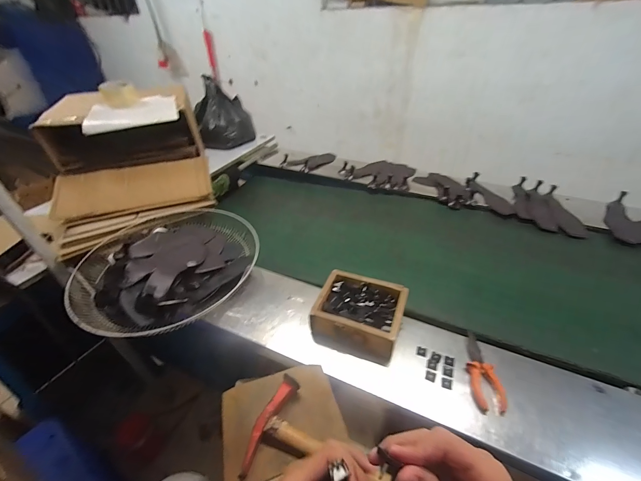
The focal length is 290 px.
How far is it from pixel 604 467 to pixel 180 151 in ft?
4.24

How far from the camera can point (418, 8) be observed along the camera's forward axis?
4.871 feet

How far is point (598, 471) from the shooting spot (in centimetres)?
42.8

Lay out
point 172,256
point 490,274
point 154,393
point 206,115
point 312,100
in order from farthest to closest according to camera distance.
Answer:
point 312,100, point 206,115, point 154,393, point 490,274, point 172,256

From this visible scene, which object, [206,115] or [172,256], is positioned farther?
[206,115]

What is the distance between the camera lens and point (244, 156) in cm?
142.1

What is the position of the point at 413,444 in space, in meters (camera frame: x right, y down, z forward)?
(0.074, 0.162, 0.228)

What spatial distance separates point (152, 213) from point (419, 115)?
1555 mm

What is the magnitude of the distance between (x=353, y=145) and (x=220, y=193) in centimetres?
113.7

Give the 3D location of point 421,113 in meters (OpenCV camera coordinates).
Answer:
(0.607, -0.763, 1.751)

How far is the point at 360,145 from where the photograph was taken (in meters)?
1.98

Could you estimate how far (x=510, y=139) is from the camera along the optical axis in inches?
64.83

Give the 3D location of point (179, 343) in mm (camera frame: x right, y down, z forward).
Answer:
(-601, 437, 1245)

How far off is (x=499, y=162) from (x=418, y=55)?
2.513 ft

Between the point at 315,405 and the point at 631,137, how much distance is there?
77.59 inches

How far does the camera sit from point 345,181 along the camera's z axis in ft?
4.00

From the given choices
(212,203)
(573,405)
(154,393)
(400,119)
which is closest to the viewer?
(573,405)

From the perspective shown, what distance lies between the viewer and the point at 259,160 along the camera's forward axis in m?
1.37

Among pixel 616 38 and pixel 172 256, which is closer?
pixel 172 256

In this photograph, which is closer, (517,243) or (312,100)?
(517,243)

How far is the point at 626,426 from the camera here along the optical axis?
0.47 meters

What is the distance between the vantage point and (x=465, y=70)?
1.59 meters

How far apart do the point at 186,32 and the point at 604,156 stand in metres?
2.69
